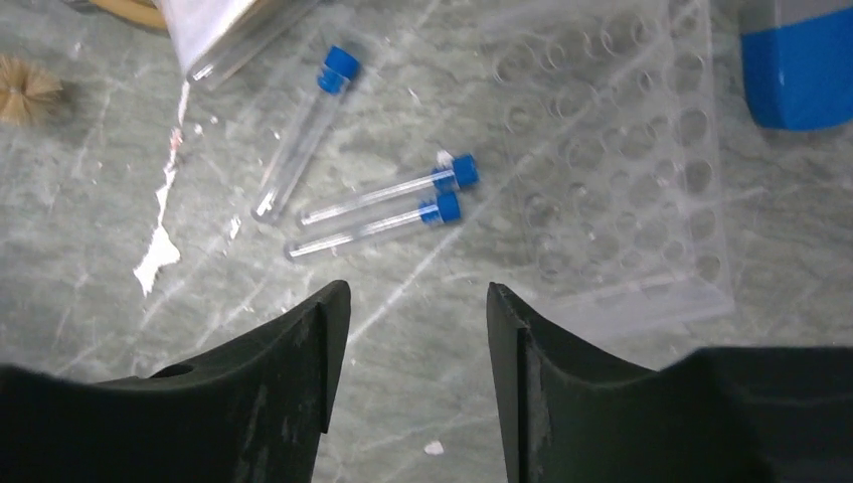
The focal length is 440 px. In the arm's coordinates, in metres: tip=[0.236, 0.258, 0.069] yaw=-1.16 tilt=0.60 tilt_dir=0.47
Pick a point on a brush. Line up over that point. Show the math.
Brush: pixel (30, 86)
Going straight down, the gripper lands at: (428, 243)
Offset right in the image ≈ -0.161 m
Offset up in the image ≈ 0.071 m
Image right, in the arm's axes = (cos(yaw), sin(yaw)) = (cos(-1.16), sin(-1.16)) = (0.399, -0.917)
Image up, in the arm's axes = (-sin(yaw), cos(yaw)) = (0.917, 0.399)
Move = offset right × image right + offset up × image up = -0.161 × (0.399, -0.917) + 0.071 × (0.917, 0.399) = (0.001, 0.176) m
Target = tip + move = (0.236, 0.258) + (0.001, 0.176) = (0.237, 0.434) m
Distance to move = √(0.001² + 0.176²) = 0.176 m
Lined up before the move (within 0.02 m)? 0.176 ≥ 0.02, so no
